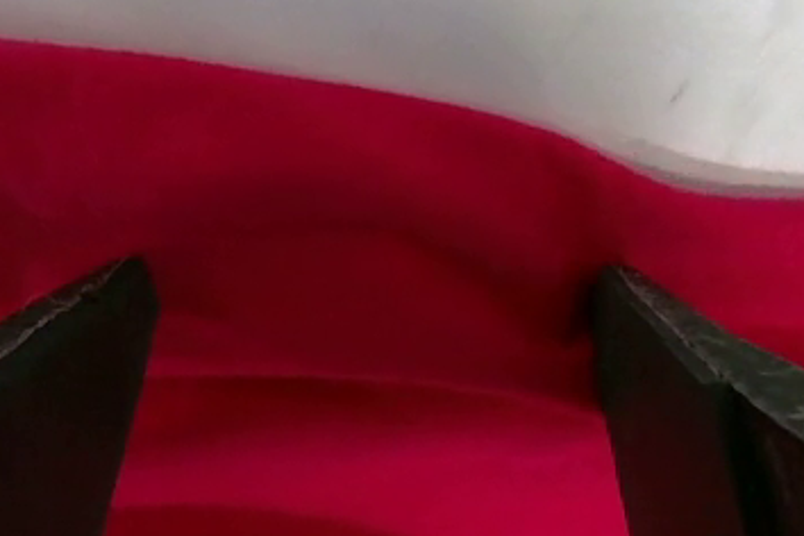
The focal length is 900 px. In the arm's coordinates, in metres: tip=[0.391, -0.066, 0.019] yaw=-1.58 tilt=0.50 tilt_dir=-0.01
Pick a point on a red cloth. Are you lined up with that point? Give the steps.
Red cloth: at (366, 525)
Where the gripper would land: (366, 283)
Gap right in the picture: about -0.001 m
Gap up in the picture: about -0.049 m
Picture right, in the arm's axes = (cos(yaw), sin(yaw)) = (cos(-1.58), sin(-1.58)) = (-0.009, -1.000)
Picture up, in the arm's axes = (-sin(yaw), cos(yaw)) = (1.000, -0.009)
Move = gap right * picture right + gap up * picture up = -0.001 * (-0.009, -1.000) + (-0.049) * (1.000, -0.009) = (-0.049, 0.001) m
Target = tip + move = (0.391, -0.066) + (-0.049, 0.001) = (0.342, -0.065) m
Distance to move = sqrt((-0.049)^2 + 0.001^2) = 0.049 m
Lined up (within 0.02 m)? 0.049 >= 0.02, so no
